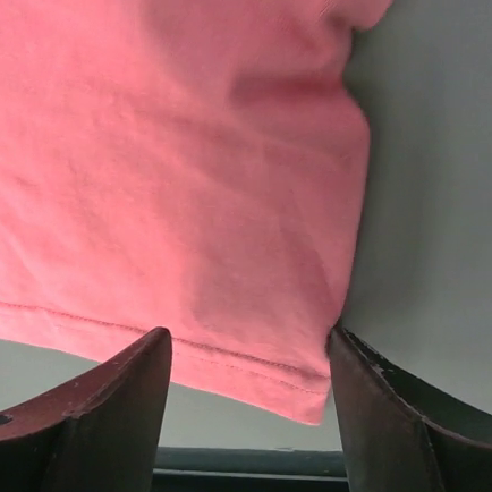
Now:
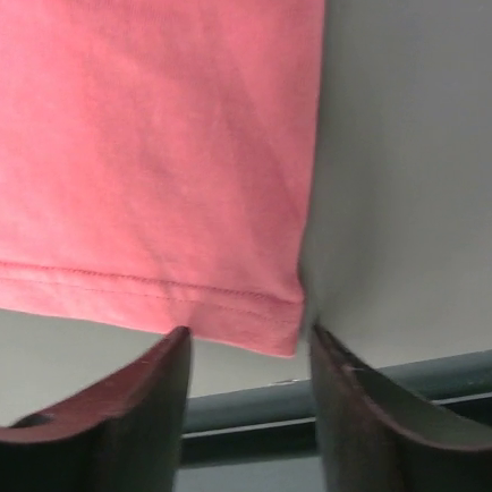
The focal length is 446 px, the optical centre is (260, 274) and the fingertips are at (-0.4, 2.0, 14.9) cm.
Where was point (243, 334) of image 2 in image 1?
[274, 400]
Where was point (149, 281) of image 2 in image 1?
[195, 345]
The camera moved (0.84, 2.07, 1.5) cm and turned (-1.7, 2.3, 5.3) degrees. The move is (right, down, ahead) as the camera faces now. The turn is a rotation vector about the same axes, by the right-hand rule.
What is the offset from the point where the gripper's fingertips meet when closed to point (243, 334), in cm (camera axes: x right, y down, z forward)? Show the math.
In image 1: (274, 400)
Lens distortion: small
Without the rotation = (274, 400) rotated by (1.7, -2.3, -5.3) degrees = (267, 385)
Disparity in y = 385 - 334 = 51 px
Pixels from centre = 385 - 274 = 111 px
Depth = (focal length * move down - pixels from centre * move ahead) / disparity = (446 * 2.07 - 111 * 1.5) / 51 = (923.22 - 166.5) / 51 = 756.72 / 51 = 14.8 cm
Right of the camera = (x - centre x) * depth / focal length = (243 - 260) * 14.8 / 446 = -0.6 cm
Down from the camera = (y - centre y) * depth / focal length = (334 - 274) * 14.8 / 446 = 2.0 cm
Offset = (right, down, depth) - fingertips = (-0.6, 2.0, 14.8) - (-0.4, 2.0, 14.9) = (-0.2, 0.0, -0.1) cm
Between the fingers? yes
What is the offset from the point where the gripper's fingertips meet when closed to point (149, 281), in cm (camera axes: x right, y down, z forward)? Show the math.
In image 1: (195, 345)
Lens distortion: small
Without the rotation = (195, 345) rotated by (1.7, -2.3, -5.3) degrees = (183, 338)
Disparity in y = 338 - 281 = 57 px
Pixels from centre = 338 - 274 = 64 px
Depth = (focal length * move down - pixels from centre * move ahead) / disparity = (446 * 2.07 - 64 * 1.5) / 57 = (923.22 - 96) / 57 = 827.22 / 57 = 14.5 cm
Right of the camera = (x - centre x) * depth / focal length = (149 - 260) * 14.5 / 446 = -3.6 cm
Down from the camera = (y - centre y) * depth / focal length = (281 - 274) * 14.5 / 446 = 0.2 cm
Offset = (right, down, depth) - fingertips = (-3.6, 0.2, 14.5) - (-0.4, 2.0, 14.9) = (-3.2, -1.8, -0.4) cm
Between the fingers? maybe
